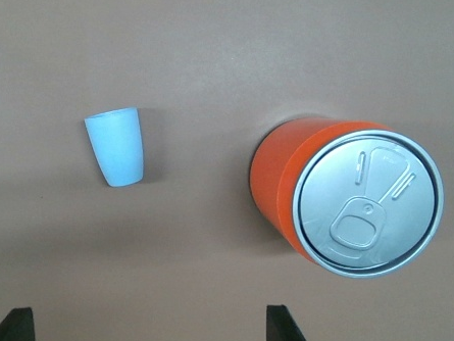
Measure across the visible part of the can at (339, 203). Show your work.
Actual size ≈ 16.3 cm
Opposite edges: (310, 260), (380, 125)
Apparent size = √((380 - 310)² + (260 - 125)²) = 152 px
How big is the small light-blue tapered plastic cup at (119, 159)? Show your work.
Actual size ≈ 11.1 cm
Opposite edges: (110, 112), (124, 185)
Apparent size = √((124 - 110)² + (185 - 112)²) = 74 px
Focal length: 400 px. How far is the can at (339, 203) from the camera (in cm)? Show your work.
Depth = focal length × actual size / apparent size = 400 × 16.3 / 152 = 42.9 cm
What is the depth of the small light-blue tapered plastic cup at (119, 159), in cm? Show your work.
Depth = focal length × actual size / apparent size = 400 × 11.1 / 74 = 60.0 cm
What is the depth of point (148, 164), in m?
0.624
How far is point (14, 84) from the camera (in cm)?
60.4
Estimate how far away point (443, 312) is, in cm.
65.7
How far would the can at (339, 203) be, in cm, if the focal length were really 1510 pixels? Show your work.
Depth = focal length × actual size / apparent size = 1510 × 16.3 / 152 = 161.9 cm
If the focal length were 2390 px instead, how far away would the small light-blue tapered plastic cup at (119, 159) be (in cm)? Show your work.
Depth = focal length × actual size / apparent size = 2390 × 11.1 / 74 = 358.5 cm
